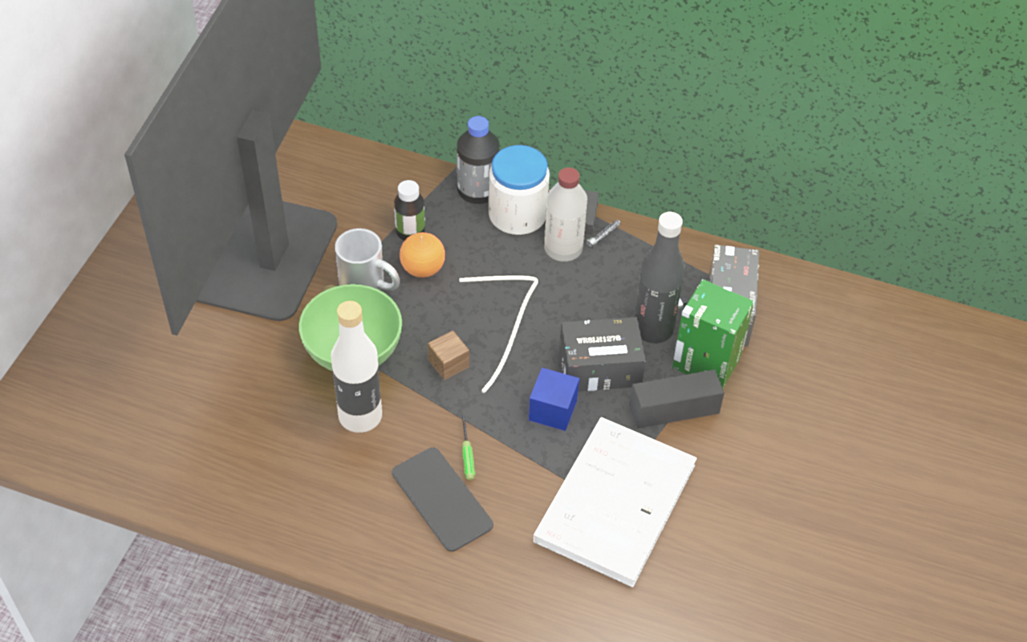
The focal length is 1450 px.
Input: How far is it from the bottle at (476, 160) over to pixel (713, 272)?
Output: About 0.40 meters.
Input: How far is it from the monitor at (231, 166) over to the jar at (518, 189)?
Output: About 0.43 meters.
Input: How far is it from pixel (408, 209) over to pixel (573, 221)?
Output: About 0.25 meters.
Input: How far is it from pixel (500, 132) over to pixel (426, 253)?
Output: About 0.55 meters.
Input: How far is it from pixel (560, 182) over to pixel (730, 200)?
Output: About 0.55 meters.
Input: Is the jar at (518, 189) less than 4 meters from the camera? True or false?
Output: True.
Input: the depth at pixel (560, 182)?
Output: About 2.09 meters.
